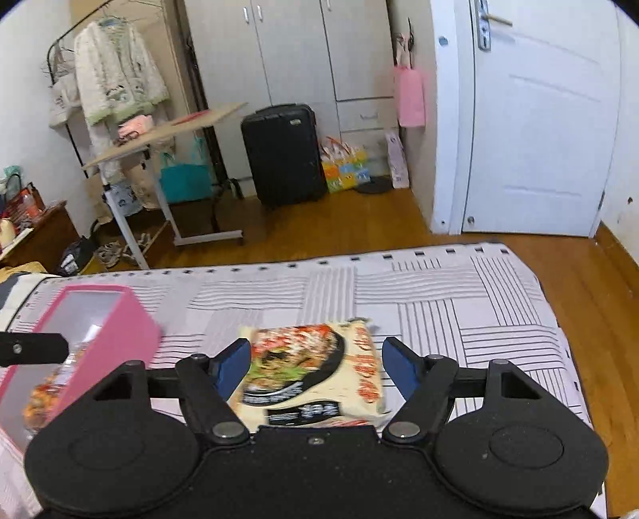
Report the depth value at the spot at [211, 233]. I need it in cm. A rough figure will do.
about 149 cm
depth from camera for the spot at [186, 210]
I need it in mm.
about 1518 mm
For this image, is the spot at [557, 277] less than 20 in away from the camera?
no
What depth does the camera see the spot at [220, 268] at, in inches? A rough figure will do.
about 22 in
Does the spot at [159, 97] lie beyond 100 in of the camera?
no
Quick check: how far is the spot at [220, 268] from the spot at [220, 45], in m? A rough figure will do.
about 1.40 m
